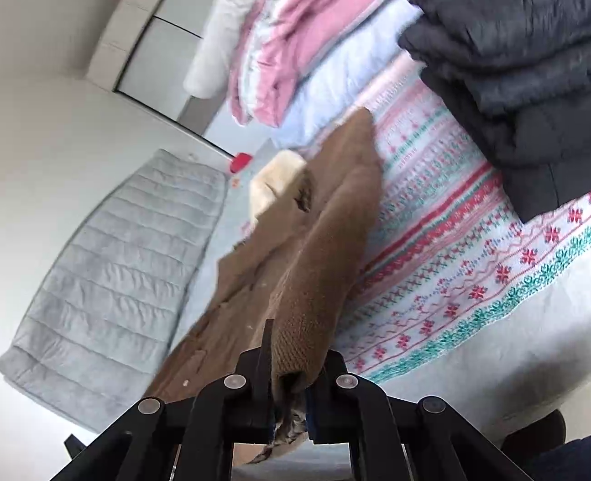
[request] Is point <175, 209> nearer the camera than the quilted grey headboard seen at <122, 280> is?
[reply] nope
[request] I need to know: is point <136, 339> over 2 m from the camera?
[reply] nope
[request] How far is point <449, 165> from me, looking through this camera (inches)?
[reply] That's 12.9 in.
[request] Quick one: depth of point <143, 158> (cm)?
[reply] Depth: 200.4 cm.
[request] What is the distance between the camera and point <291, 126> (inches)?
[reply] I'd say 31.2 in.
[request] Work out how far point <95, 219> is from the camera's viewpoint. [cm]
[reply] I'd say 116.5 cm.
